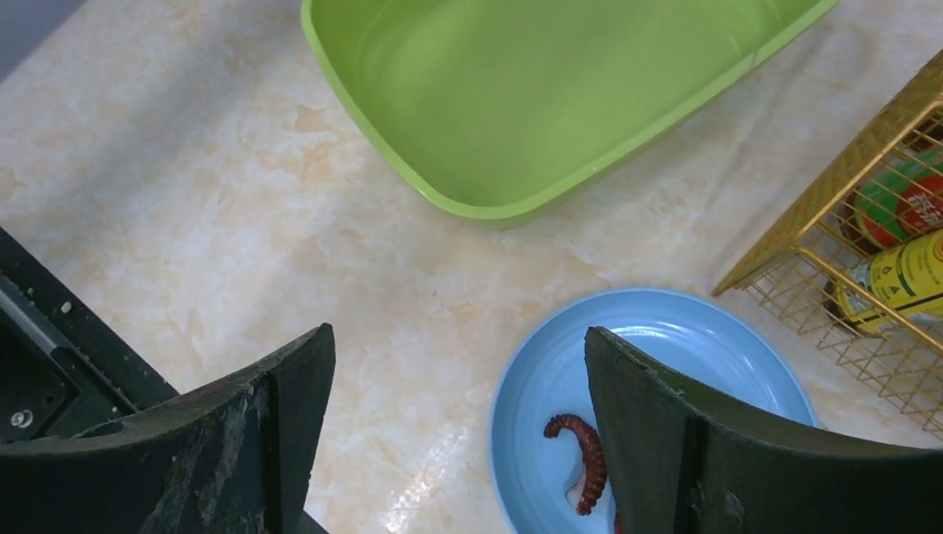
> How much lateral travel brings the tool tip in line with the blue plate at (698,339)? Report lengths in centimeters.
15.7cm right.
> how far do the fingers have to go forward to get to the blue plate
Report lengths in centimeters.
9.2cm.
